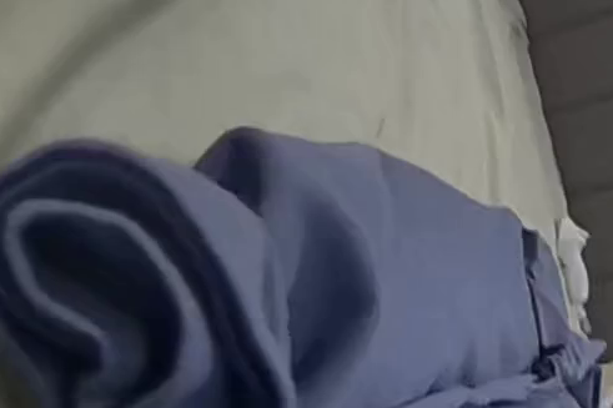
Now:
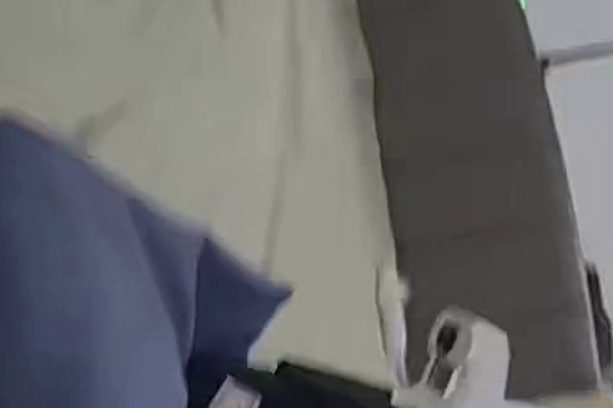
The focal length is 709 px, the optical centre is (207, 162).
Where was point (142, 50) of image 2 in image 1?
[393, 29]
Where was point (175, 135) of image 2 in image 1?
[426, 110]
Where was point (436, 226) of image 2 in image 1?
[603, 165]
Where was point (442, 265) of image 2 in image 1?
out of view
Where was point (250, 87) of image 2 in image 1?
[455, 49]
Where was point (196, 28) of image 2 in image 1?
out of view
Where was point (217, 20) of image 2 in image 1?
out of view
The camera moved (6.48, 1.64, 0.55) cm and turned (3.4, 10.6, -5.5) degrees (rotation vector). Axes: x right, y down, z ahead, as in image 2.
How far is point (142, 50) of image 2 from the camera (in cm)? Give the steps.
In image 1: (393, 29)
Lens distortion: too large to triangulate
Estimated depth ≈ 34.7 cm
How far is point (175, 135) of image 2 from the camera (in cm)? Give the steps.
In image 1: (426, 110)
Lens distortion: too large to triangulate
Estimated depth ≈ 37.2 cm
